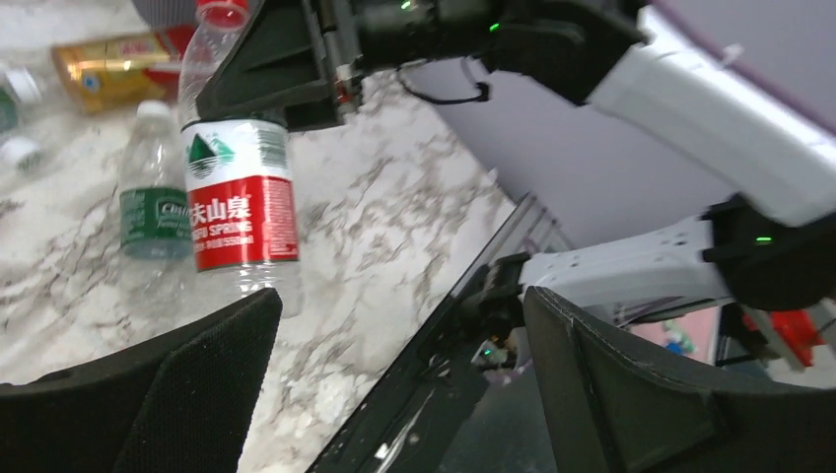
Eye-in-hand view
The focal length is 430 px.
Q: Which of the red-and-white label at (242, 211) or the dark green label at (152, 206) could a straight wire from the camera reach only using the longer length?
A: the dark green label
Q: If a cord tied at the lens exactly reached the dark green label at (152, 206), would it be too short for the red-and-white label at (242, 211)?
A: no
